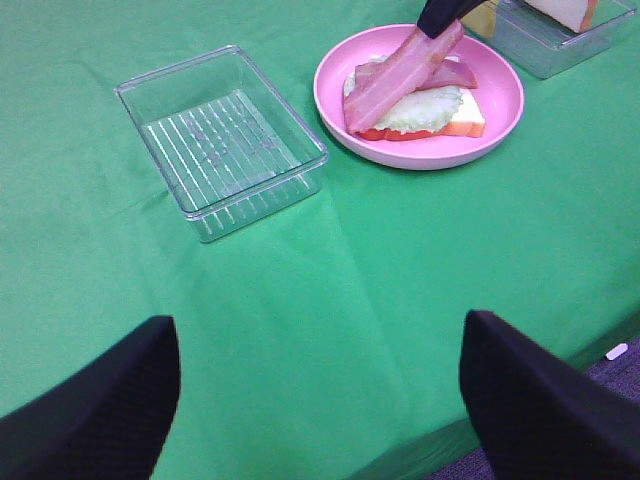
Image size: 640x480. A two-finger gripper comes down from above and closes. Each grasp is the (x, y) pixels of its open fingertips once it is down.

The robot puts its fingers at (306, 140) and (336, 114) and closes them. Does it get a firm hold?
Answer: No

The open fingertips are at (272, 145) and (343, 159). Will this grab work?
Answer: Yes

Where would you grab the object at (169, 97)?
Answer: [[260, 128], [294, 104]]

